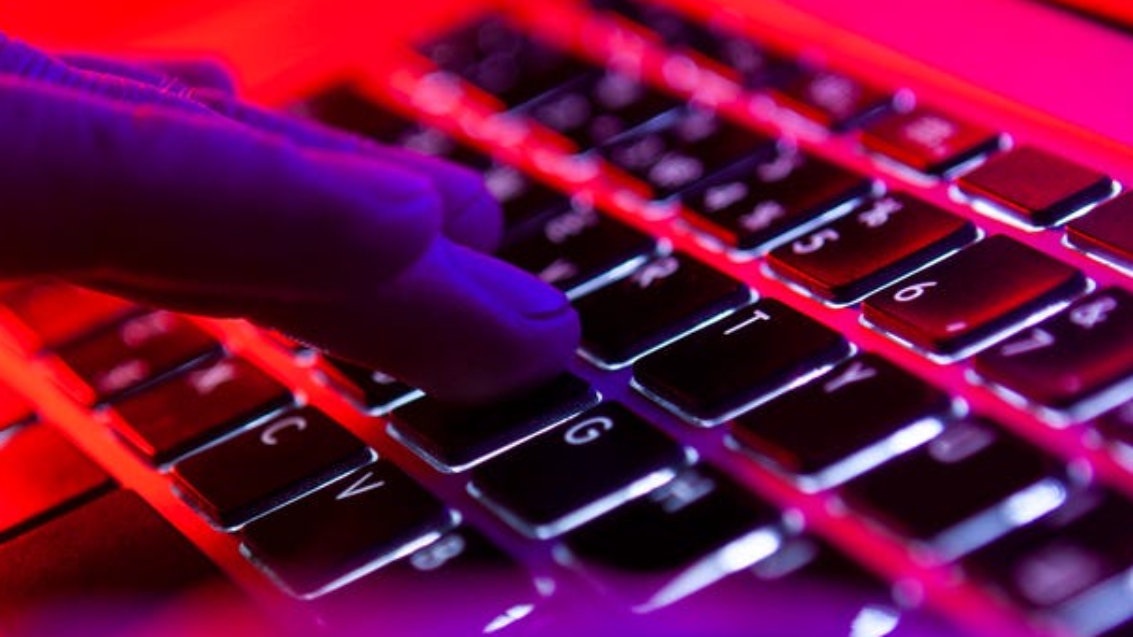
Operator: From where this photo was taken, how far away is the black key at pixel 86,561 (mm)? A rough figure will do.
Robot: 191mm.
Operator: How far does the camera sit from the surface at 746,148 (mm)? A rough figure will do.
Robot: 212mm.
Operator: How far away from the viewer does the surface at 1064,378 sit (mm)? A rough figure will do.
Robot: 177mm.
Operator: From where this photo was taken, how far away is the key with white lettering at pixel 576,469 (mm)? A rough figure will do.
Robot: 184mm.
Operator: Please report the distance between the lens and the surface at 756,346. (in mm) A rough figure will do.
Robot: 190mm.
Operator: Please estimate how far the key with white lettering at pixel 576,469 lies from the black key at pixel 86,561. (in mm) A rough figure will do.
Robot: 37mm.
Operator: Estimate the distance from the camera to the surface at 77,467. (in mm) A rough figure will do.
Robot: 201mm.
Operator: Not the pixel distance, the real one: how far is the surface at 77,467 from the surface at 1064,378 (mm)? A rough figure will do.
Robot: 76mm.
